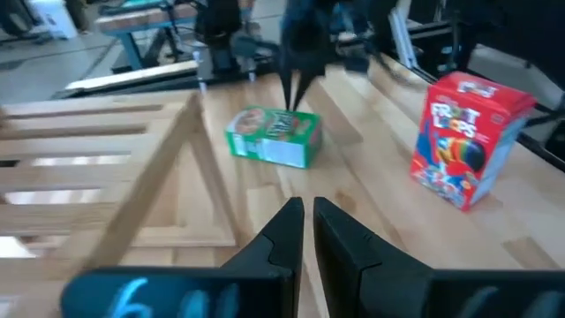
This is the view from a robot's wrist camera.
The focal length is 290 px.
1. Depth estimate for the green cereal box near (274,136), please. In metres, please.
About 0.372 m.
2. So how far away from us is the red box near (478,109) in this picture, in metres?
About 0.240 m.
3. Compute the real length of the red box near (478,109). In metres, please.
About 0.122 m.
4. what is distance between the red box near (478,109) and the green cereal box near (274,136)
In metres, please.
About 0.222 m.
